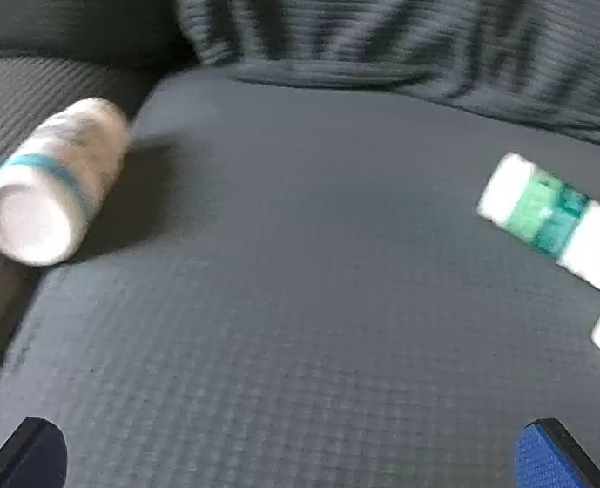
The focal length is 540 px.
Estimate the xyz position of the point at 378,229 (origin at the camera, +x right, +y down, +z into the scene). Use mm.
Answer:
(33, -6, 228)

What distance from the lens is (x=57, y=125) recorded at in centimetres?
22.8

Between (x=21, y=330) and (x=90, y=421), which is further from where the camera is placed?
(x=21, y=330)

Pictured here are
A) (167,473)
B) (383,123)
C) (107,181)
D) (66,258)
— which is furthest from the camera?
(383,123)

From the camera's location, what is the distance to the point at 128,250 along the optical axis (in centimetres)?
20.3

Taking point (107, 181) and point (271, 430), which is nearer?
point (271, 430)

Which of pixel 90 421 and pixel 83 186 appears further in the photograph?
pixel 83 186

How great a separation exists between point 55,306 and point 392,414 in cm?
12.3

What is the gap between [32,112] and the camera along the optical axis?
27.3cm

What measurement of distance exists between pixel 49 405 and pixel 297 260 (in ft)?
0.35

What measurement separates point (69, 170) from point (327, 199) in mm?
113

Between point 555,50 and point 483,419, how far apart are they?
288 mm

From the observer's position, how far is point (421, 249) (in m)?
0.22

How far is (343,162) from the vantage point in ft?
0.86

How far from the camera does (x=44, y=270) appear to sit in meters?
0.19

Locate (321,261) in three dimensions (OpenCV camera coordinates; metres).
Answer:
(0.008, 0.007, 0.209)

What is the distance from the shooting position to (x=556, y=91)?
35.5cm

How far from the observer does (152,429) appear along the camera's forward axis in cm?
14.8

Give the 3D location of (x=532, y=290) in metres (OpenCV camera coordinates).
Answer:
(0.098, 0.019, 0.212)

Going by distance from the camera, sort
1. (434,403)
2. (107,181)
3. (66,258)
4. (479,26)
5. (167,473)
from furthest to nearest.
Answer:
(479,26), (107,181), (66,258), (434,403), (167,473)

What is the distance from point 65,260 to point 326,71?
0.716 feet

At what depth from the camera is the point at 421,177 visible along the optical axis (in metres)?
0.26

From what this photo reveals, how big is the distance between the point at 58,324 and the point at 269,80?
0.693 ft
